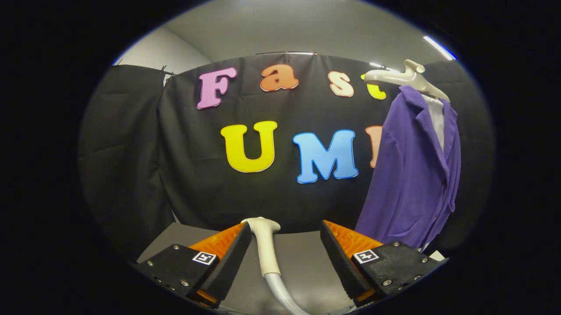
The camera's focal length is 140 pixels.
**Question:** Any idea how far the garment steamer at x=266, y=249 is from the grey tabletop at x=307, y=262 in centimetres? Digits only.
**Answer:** 9.6

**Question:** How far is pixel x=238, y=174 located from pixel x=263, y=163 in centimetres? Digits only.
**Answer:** 14.8

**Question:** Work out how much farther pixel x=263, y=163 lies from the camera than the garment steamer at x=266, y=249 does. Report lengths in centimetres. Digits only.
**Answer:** 46.8

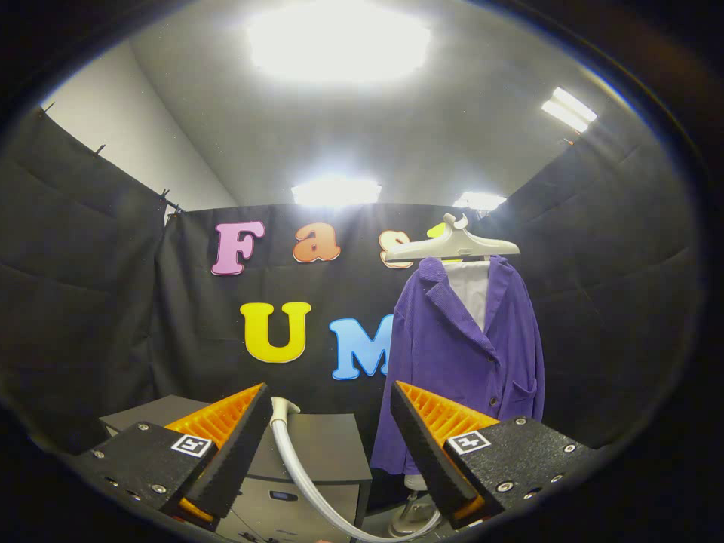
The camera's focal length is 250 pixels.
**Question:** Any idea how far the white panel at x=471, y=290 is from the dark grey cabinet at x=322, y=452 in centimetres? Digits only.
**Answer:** 49.1

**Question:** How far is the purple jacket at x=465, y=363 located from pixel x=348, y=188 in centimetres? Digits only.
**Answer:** 283.9

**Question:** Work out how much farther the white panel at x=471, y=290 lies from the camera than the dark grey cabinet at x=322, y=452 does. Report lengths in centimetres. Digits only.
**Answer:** 22.1

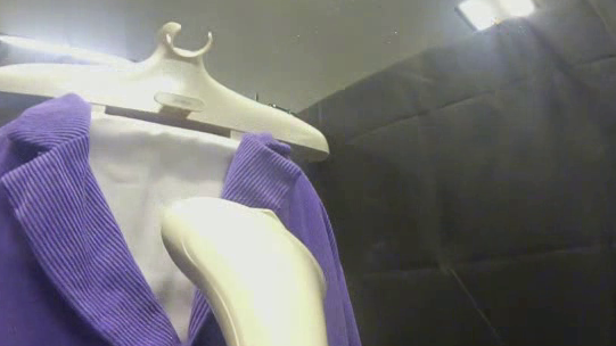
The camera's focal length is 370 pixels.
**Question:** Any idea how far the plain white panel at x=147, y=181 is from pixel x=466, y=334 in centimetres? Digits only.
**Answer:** 60.0

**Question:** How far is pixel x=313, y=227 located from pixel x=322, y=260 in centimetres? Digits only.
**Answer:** 3.6

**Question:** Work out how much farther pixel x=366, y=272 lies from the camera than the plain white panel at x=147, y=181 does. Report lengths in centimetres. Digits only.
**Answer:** 50.1

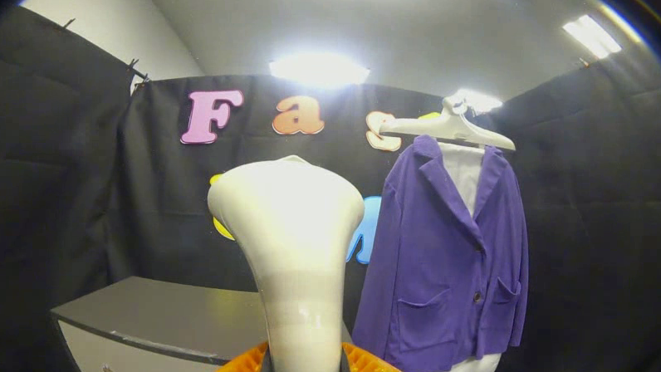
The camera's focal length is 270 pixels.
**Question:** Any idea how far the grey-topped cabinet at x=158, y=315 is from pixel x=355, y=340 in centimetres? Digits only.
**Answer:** 42.4

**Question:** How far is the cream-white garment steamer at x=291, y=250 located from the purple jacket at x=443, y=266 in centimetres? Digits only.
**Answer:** 49.3

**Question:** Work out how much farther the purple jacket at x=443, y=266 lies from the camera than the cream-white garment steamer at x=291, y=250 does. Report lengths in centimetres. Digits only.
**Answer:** 39.4

